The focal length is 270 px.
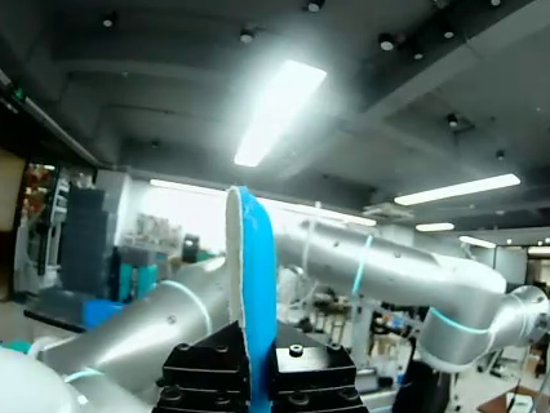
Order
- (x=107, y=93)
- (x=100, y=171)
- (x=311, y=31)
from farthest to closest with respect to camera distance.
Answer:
1. (x=100, y=171)
2. (x=107, y=93)
3. (x=311, y=31)

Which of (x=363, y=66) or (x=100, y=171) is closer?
(x=363, y=66)

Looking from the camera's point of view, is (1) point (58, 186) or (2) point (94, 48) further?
(1) point (58, 186)

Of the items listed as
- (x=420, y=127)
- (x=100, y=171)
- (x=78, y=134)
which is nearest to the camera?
(x=420, y=127)

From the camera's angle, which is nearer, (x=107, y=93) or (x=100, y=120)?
(x=107, y=93)

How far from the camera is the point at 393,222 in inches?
214.12

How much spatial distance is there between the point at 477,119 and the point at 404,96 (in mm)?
1315

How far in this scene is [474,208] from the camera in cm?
456.6

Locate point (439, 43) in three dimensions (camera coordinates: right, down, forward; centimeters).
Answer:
(122.0, -122.9, 147.7)

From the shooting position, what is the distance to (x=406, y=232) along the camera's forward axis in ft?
17.997

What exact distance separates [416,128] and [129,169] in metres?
4.634

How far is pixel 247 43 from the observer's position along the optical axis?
7.223 feet

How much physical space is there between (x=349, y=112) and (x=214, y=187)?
303.7cm

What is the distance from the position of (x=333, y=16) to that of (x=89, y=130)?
368.7cm

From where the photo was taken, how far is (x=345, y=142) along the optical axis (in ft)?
11.903

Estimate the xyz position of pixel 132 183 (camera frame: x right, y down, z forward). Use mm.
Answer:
(-2715, -471, 4712)

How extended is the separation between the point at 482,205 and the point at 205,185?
5432 mm

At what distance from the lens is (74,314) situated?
3.712 ft

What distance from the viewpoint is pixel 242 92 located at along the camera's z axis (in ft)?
9.428

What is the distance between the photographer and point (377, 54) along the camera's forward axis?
80.69 inches

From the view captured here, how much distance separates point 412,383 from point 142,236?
4.697m

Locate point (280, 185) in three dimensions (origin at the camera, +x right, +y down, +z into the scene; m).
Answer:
(0.108, -0.390, 4.989)

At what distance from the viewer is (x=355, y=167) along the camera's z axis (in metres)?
4.287
